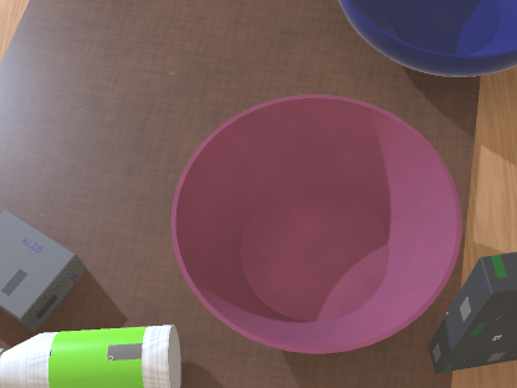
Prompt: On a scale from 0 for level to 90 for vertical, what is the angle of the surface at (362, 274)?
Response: Around 0°.

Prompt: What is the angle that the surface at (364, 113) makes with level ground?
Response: Around 61°.

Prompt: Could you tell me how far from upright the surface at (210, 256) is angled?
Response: Around 32°.

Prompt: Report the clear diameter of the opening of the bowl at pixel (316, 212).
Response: Around 6.7 in.

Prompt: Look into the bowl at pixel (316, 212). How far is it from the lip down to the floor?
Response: Around 2.2 in.

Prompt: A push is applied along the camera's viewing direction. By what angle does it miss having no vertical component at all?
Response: Around 60°.

